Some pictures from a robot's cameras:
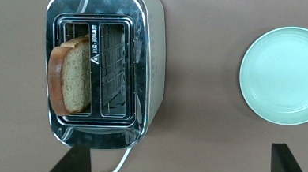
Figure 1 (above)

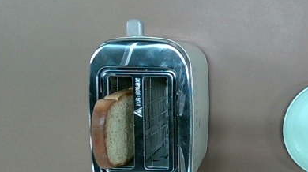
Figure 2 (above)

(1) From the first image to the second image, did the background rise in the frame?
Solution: no
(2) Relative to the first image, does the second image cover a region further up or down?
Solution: up
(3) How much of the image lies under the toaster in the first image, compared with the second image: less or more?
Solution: more
